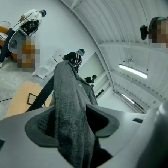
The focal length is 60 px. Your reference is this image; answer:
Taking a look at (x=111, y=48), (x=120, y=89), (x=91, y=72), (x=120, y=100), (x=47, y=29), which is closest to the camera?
(x=47, y=29)

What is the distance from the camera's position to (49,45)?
1293 millimetres

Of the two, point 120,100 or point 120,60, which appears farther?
point 120,100

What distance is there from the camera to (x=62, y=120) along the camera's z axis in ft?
0.26

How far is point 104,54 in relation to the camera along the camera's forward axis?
235.6cm

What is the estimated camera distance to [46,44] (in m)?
1.24

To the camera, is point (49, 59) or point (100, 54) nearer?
point (49, 59)

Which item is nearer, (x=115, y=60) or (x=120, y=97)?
(x=115, y=60)

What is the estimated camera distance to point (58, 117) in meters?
0.08

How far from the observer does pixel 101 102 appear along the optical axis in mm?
4673

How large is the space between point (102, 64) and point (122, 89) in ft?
7.52

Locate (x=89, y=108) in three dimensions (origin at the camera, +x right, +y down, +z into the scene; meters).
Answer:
(0.011, 0.046, 0.103)

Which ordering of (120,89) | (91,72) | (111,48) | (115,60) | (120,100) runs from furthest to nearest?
(120,100)
(120,89)
(91,72)
(115,60)
(111,48)

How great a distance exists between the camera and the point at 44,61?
1338 mm

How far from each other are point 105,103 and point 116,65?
137.99 inches

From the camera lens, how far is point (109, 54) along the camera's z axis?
2.25m

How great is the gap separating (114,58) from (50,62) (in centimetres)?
248.5

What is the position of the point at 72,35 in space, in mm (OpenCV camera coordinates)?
(-306, -1639, 1496)

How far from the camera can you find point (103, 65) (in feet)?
9.60

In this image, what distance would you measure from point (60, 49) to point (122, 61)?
91.84 inches

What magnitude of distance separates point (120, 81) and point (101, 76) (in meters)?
1.31

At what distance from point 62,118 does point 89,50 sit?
2463mm

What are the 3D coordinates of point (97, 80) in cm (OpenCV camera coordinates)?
(77.9, -22.4, 332.1)
